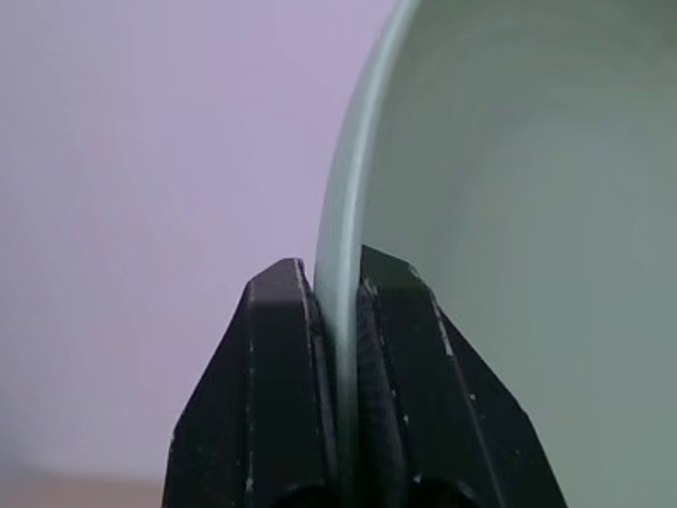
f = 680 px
- How far back from the lens is the spot at pixel <660, 174> (centimeters)? A rough figure will do.
- About 18 cm.
- Of the spot at pixel <329, 210> and the spot at pixel <627, 205>, which has the smaller depth?
- The spot at pixel <329, 210>.
- Does the camera see the round pale green plate at <579, 250> at a greater distance than the spot at pixel <517, 448>? Return a boolean.
- True
- Could you work out the distance between the round pale green plate at <579, 250> and the spot at pixel <329, 210> (centimeters)? A rough figure will do.
- About 9 cm.
- From where this photo was taken, how far away is the spot at pixel <393, 338> (centimeters)? A rough figure will do.
- About 7 cm.
- Of the spot at pixel <360, 493> and the spot at pixel <629, 135>, which has the smaller depth?
- The spot at pixel <360, 493>.
